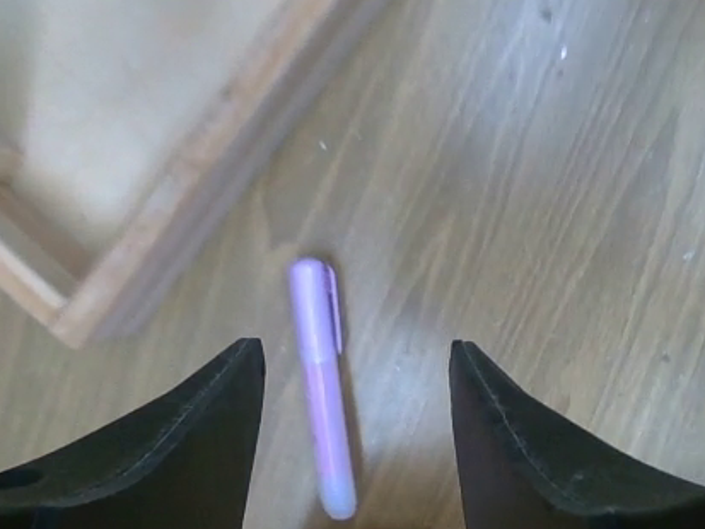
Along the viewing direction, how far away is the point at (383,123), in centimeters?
30.4 centimeters
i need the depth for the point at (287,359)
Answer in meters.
0.321 meters
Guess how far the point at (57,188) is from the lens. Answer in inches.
13.0 inches
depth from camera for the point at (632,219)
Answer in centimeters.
28.7 centimeters
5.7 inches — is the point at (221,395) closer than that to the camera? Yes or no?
yes
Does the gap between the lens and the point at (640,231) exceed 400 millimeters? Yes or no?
no
